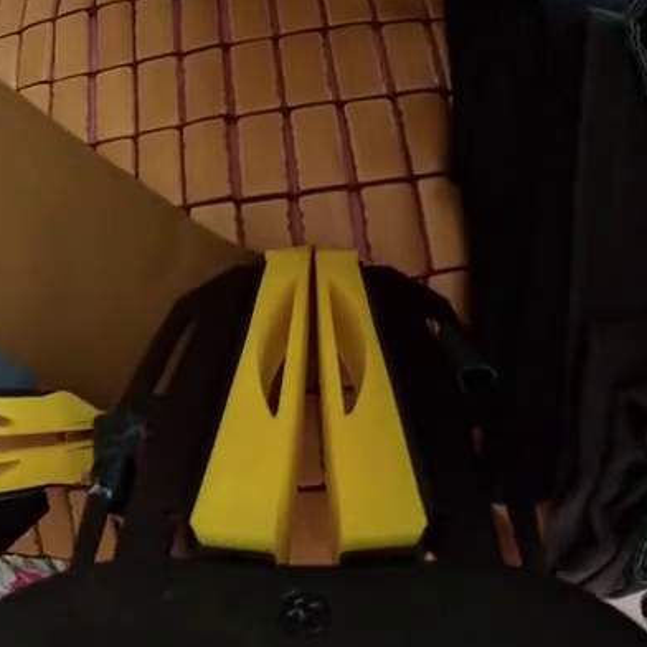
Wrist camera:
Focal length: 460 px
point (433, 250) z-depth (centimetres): 19
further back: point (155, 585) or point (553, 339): point (553, 339)
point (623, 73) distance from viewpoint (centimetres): 14
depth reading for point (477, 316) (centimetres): 18
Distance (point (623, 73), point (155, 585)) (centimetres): 20
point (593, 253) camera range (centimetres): 15
